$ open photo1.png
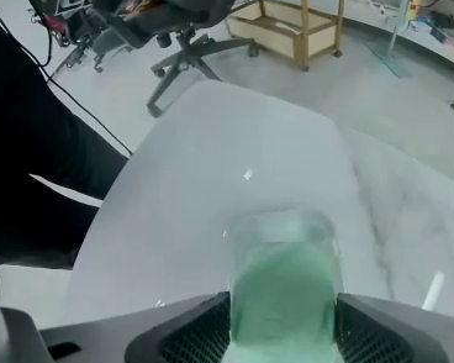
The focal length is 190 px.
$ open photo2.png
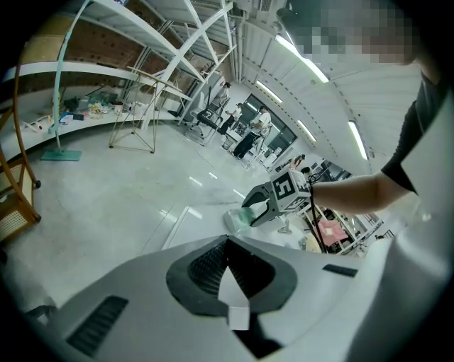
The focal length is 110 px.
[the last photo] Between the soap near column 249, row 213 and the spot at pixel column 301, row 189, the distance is 18.0 cm.
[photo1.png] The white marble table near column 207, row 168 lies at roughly 19.8 cm from the camera.
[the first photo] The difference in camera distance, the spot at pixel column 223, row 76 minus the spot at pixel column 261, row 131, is 79.1 cm.
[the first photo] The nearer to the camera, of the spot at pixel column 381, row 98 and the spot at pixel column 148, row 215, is the spot at pixel column 148, row 215.
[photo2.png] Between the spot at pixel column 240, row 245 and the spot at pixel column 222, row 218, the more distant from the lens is the spot at pixel column 222, row 218.
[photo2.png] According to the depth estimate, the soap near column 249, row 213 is 34.2 cm from the camera.
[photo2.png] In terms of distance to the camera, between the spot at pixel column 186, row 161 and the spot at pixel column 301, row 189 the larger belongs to the spot at pixel column 186, row 161.
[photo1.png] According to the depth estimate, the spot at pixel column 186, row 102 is 26.0 cm from the camera.
